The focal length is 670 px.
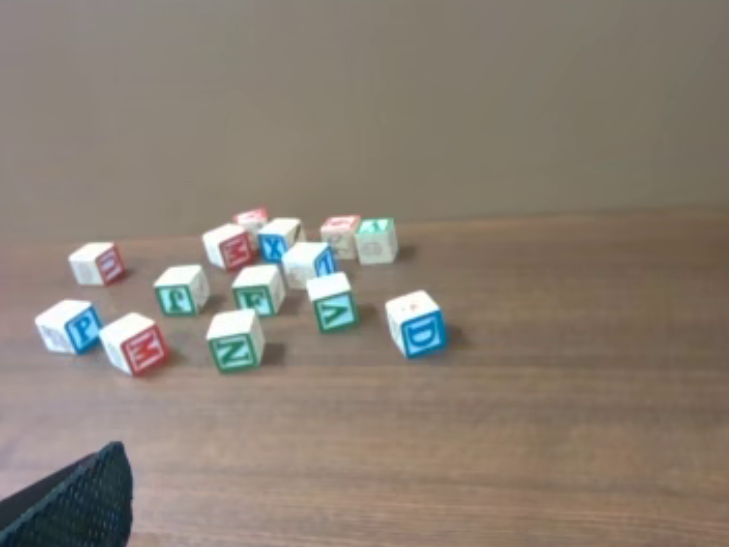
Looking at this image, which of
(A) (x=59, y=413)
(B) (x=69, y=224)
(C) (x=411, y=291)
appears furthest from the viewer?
(B) (x=69, y=224)

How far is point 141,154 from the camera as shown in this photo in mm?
720

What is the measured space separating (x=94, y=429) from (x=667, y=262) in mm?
425

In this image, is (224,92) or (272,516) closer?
(272,516)

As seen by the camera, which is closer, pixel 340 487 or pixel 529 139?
pixel 340 487

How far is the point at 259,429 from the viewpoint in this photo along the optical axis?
42.6 cm

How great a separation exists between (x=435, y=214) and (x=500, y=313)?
0.201 m

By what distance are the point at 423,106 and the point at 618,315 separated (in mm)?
272

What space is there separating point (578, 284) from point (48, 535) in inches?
18.11

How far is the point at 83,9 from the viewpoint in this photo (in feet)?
2.148

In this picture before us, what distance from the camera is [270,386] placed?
0.465 m

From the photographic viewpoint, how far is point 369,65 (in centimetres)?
60.5

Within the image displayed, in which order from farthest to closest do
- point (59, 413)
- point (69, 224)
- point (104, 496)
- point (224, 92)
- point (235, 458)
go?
1. point (69, 224)
2. point (224, 92)
3. point (59, 413)
4. point (235, 458)
5. point (104, 496)

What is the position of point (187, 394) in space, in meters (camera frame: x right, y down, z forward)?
(-0.116, 0.081, 0.475)

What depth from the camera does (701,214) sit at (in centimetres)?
56.2

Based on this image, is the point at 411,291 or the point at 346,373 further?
the point at 411,291

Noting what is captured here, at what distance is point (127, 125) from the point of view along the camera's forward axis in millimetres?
707

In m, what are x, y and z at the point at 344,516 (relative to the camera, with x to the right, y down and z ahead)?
(-0.009, 0.122, 0.348)

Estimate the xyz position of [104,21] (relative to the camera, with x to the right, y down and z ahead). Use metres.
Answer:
(-0.242, -0.238, 0.656)

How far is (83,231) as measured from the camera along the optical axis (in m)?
0.792

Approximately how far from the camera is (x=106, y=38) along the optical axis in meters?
0.665

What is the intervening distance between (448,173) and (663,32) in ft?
0.747

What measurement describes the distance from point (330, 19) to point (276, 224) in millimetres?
192
